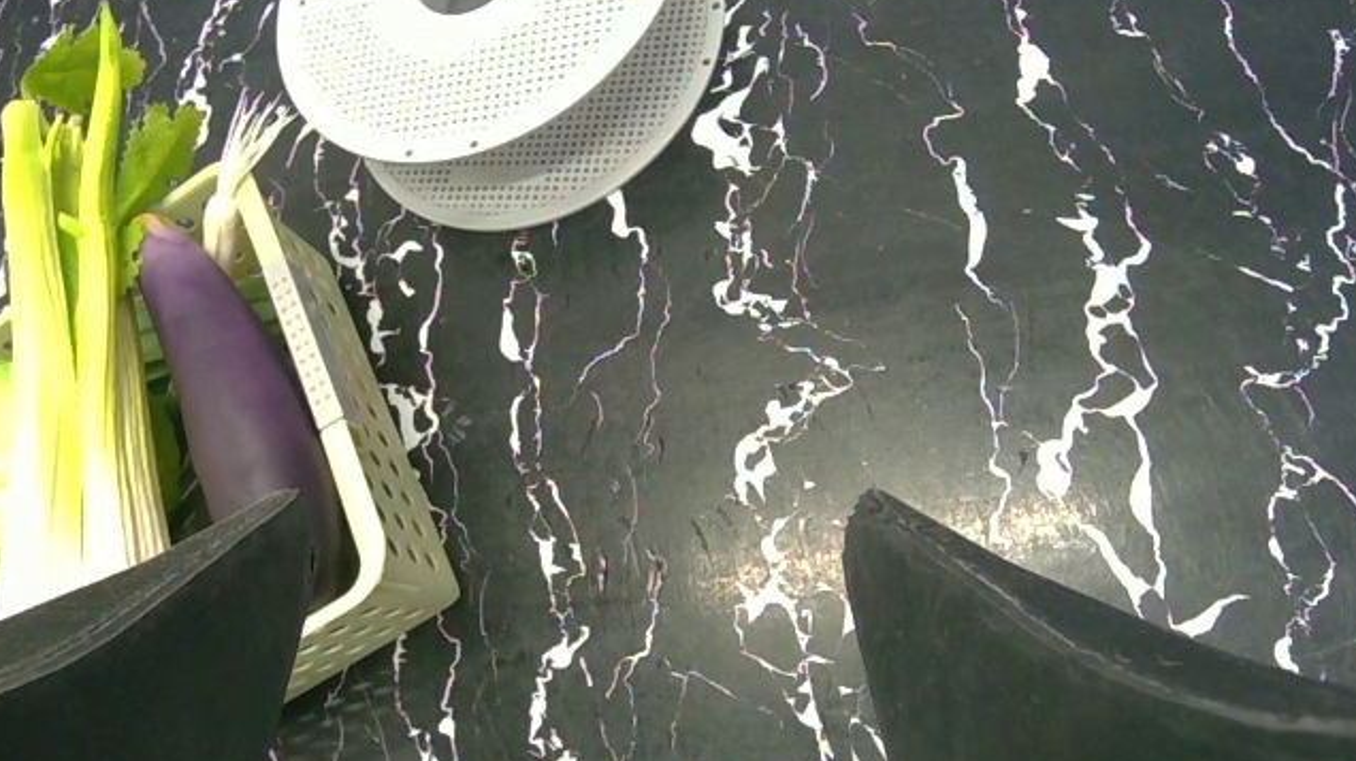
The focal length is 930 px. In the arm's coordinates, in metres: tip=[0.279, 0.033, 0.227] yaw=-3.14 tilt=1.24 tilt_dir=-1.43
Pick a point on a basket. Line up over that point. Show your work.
Basket: at (401, 591)
Spot straight below the gripper: (790, 622)
Offset right in the image ≈ -0.129 m
Offset up in the image ≈ 0.011 m
Image right, in the arm's axes = (cos(yaw), sin(yaw)) = (cos(-3.14), sin(-3.14)) = (-1.000, -0.002)
Image up, in the arm's axes = (-sin(yaw), cos(yaw)) = (0.002, -1.000)
Move = offset right * image right + offset up * image up = -0.129 * (-1.000, -0.002) + 0.011 * (0.002, -1.000) = (0.129, -0.011) m
New position = tip + move = (0.279, 0.033) + (0.129, -0.011) = (0.408, 0.022) m
Length of the move = sqrt(0.129^2 + (-0.011)^2) = 0.129 m
Lined up already (within 0.02 m)? 0.129 >= 0.02, so no
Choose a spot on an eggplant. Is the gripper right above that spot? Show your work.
Eggplant: at (244, 406)
Spot straight below the gripper: (790, 622)
Offset right in the image ≈ -0.172 m
Offset up in the image ≈ 0.074 m
Image right, in the arm's axes = (cos(yaw), sin(yaw)) = (cos(-3.14), sin(-3.14)) = (-1.000, -0.002)
Image up, in the arm's axes = (-sin(yaw), cos(yaw)) = (0.002, -1.000)
Move = offset right * image right + offset up * image up = -0.172 * (-1.000, -0.002) + 0.074 * (0.002, -1.000) = (0.172, -0.074) m
New position = tip + move = (0.279, 0.033) + (0.172, -0.074) = (0.451, -0.041) m
Length of the move = sqrt(0.172^2 + (-0.074)^2) = 0.187 m
Lined up (within 0.02 m)? 0.187 >= 0.02, so no
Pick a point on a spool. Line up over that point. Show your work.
Spool: at (502, 5)
Spot straight below the gripper: (790, 622)
Offset right in the image ≈ -0.088 m
Offset up in the image ≈ 0.250 m
Image right, in the arm's axes = (cos(yaw), sin(yaw)) = (cos(-3.14), sin(-3.14)) = (-1.000, -0.002)
Image up, in the arm's axes = (-sin(yaw), cos(yaw)) = (0.002, -1.000)
Move = offset right * image right + offset up * image up = -0.088 * (-1.000, -0.002) + 0.250 * (0.002, -1.000) = (0.088, -0.250) m
New position = tip + move = (0.279, 0.033) + (0.088, -0.250) = (0.367, -0.217) m
Length of the move = sqrt(0.088^2 + (-0.250)^2) = 0.265 m
Lined up already (within 0.02 m)? 0.265 >= 0.02, so no
